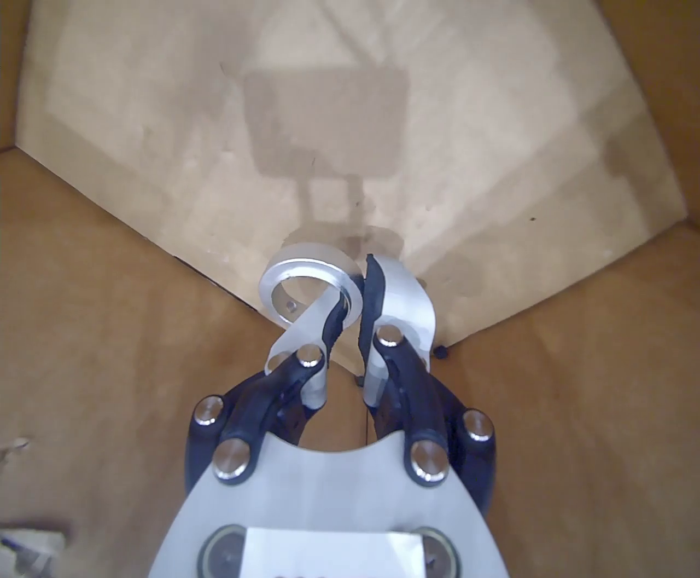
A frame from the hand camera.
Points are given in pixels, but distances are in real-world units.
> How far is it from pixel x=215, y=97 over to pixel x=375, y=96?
2.6 inches
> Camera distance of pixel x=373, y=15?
3.3 inches
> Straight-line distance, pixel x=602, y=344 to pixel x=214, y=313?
9.0 inches
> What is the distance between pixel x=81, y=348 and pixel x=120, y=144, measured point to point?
3.9 inches
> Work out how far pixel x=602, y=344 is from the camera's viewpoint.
4.9 inches
